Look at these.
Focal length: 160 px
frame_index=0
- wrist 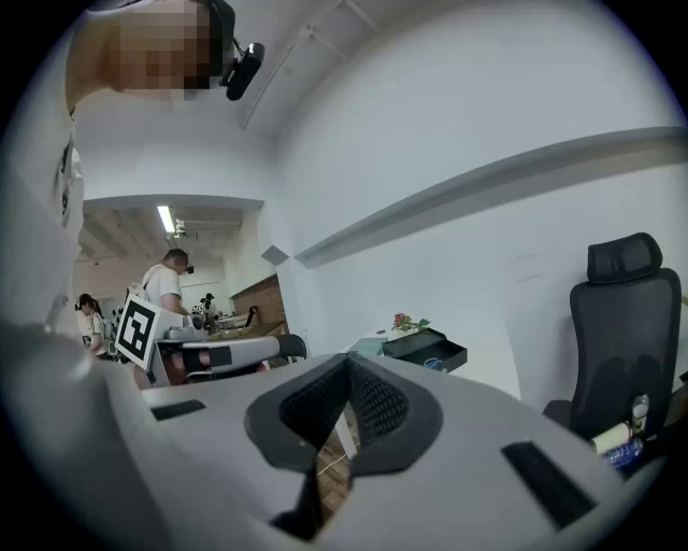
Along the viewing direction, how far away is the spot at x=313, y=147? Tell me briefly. Roughly 117 cm.
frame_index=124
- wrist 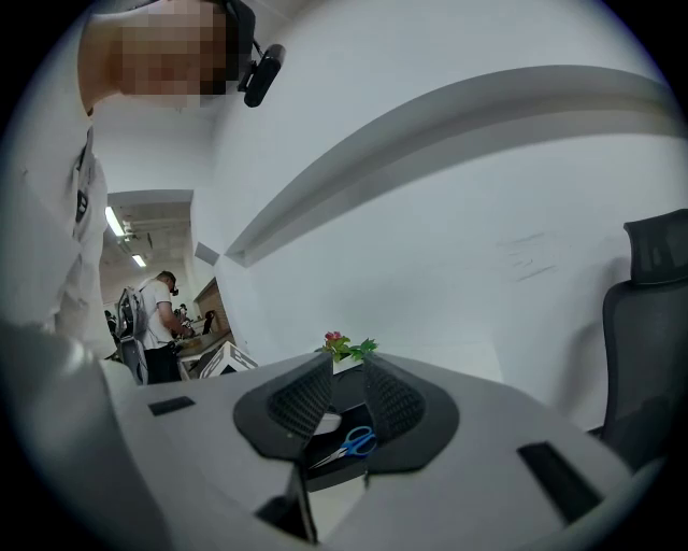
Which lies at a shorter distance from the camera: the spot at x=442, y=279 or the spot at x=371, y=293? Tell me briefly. Looks like the spot at x=442, y=279.
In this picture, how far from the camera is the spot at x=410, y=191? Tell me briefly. Maybe 47 cm.
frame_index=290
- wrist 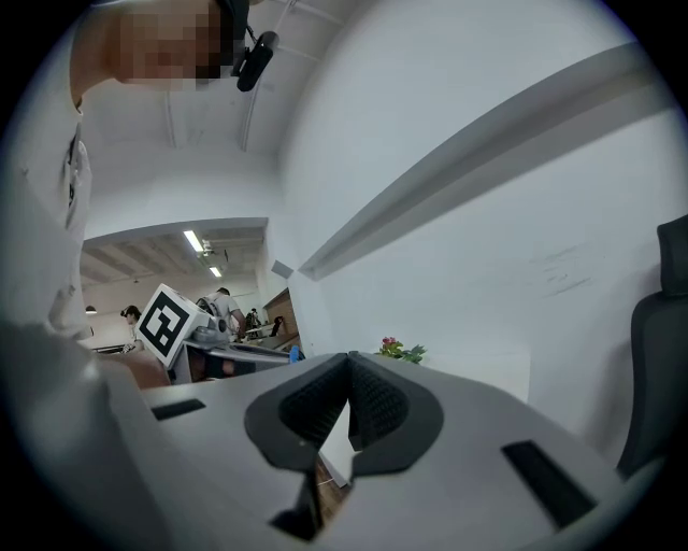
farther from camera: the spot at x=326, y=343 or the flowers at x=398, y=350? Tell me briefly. The spot at x=326, y=343 is more distant.
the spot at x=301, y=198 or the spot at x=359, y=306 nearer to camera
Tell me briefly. That would be the spot at x=359, y=306.
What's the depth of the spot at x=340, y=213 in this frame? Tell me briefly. Estimated at 83 cm.
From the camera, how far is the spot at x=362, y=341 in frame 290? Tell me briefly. Roughly 108 cm from the viewpoint.
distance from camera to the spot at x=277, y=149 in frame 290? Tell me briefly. Around 167 cm.
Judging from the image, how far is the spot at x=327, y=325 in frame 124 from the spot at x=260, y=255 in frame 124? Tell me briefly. Around 67 cm.
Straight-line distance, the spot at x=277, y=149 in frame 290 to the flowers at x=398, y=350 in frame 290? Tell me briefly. I'd say 242 cm.
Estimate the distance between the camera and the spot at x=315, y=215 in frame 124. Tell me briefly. Roughly 70 cm.
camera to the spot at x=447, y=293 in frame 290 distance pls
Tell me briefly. Maybe 58 cm.
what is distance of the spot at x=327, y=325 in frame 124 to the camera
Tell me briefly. Somewhere near 80 cm.
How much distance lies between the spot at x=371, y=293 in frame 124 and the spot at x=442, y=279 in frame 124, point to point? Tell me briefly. Close to 26 cm.
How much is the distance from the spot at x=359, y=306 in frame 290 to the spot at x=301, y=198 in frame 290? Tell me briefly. I get 96 cm.
